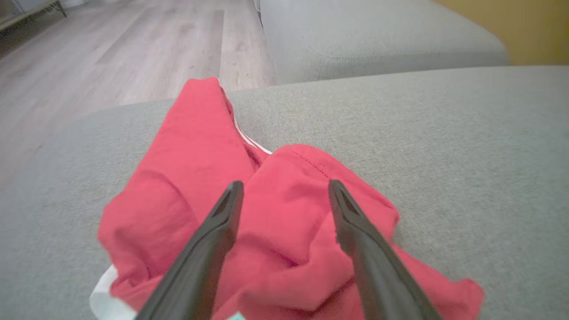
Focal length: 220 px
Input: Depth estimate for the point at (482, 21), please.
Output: roughly 61.7 cm
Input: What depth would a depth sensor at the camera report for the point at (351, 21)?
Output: roughly 53.3 cm
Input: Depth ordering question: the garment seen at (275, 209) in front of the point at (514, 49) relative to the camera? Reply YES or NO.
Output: YES
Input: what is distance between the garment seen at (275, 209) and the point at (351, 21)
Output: roughly 58.5 cm
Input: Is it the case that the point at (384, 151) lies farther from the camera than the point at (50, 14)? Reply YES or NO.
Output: NO
